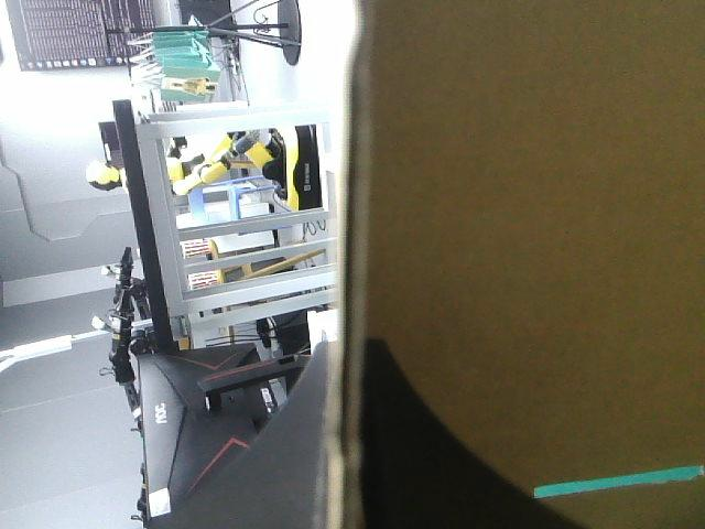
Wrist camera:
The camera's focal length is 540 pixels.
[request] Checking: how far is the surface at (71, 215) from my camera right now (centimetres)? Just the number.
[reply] 590.0
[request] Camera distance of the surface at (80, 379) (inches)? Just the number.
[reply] 182.7
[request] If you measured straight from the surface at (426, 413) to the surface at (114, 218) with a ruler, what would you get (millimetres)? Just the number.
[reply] 6478
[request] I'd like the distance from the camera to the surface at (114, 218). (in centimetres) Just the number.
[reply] 602.2
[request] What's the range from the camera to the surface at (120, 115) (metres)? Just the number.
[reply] 1.647
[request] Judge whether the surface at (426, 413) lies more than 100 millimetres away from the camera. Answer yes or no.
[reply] no
